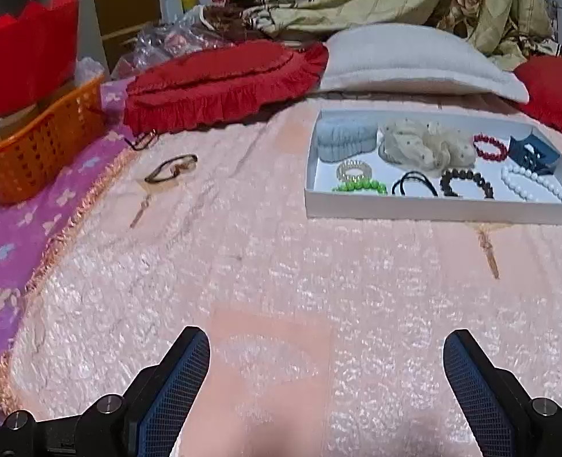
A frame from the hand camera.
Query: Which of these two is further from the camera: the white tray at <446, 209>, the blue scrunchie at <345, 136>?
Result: the blue scrunchie
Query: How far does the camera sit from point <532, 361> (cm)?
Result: roughly 20.2 cm
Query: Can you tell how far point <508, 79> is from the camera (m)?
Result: roughly 0.494 m
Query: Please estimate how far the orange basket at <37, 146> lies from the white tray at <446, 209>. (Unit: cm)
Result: roughly 59.8 cm
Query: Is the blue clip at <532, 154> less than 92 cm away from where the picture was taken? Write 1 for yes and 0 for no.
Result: 1
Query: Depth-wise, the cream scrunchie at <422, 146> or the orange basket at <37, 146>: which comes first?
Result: the cream scrunchie
